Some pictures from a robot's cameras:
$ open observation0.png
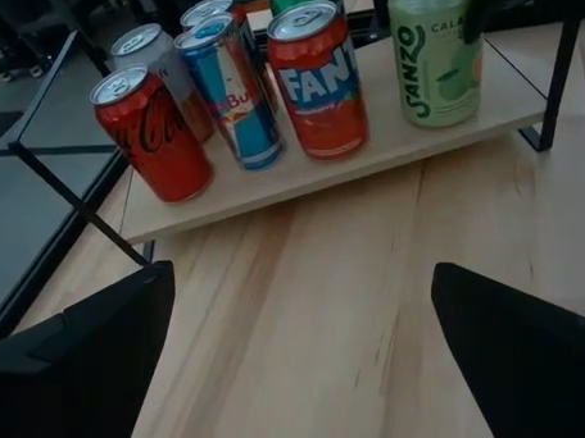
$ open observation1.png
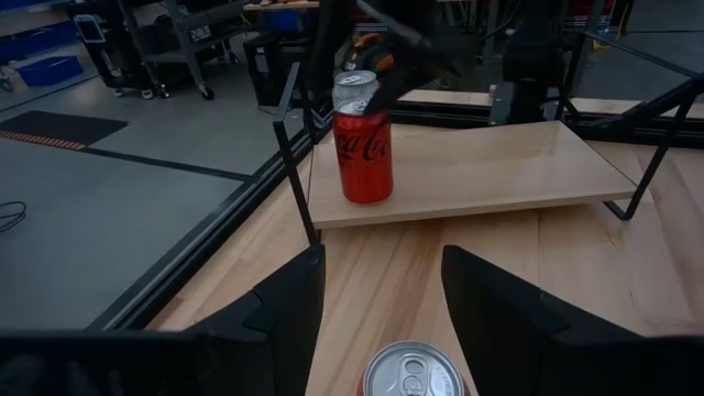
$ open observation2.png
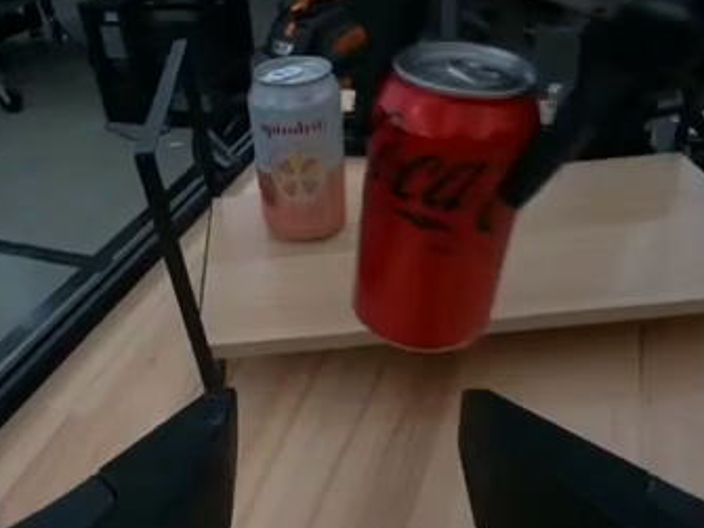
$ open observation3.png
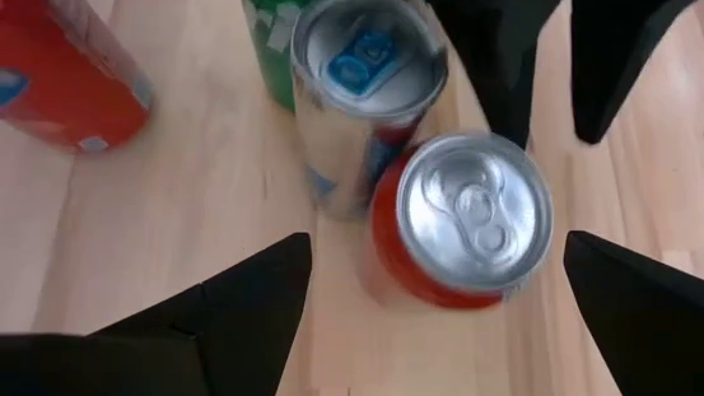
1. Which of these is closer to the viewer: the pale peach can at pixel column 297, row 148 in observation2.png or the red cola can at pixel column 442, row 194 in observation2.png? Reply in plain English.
That's the red cola can.
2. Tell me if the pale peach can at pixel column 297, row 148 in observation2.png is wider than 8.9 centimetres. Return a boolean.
false
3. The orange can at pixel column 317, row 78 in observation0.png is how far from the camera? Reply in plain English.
Approximately 31.1 centimetres.
